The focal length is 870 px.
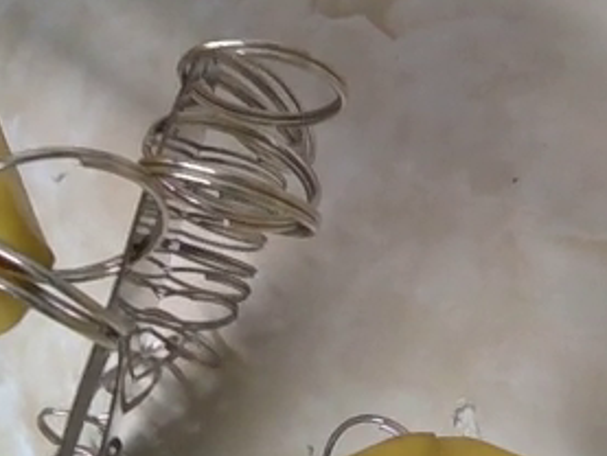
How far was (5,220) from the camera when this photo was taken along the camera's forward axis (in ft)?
0.330

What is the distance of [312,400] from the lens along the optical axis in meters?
0.210

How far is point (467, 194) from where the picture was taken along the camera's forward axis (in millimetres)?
201

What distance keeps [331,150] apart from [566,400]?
9.5cm

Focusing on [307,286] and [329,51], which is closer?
[307,286]

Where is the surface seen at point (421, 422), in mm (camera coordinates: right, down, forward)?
(26, 42, 189)

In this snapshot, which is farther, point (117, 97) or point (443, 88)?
point (117, 97)

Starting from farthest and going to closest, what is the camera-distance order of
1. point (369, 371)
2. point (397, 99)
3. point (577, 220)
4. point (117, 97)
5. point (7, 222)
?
point (117, 97)
point (397, 99)
point (369, 371)
point (577, 220)
point (7, 222)

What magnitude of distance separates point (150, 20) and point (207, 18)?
2.9cm

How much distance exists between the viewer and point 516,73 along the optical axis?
203 mm

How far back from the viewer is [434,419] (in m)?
0.187

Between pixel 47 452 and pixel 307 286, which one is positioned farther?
pixel 47 452

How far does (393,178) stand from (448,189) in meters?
0.017

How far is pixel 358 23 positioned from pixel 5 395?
15.5cm

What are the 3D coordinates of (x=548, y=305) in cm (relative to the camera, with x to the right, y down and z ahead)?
(5.2, 1.7, 17.9)

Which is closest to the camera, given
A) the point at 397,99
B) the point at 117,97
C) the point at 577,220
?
the point at 577,220

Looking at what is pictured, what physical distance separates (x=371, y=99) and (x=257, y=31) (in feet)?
0.186

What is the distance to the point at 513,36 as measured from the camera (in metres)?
0.207

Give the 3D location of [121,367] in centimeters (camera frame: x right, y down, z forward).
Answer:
(-4.3, 3.3, 22.0)

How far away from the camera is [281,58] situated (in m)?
0.249

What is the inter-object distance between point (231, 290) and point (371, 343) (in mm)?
49

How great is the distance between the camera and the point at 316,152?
0.235m

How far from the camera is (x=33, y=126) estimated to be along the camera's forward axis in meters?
0.326
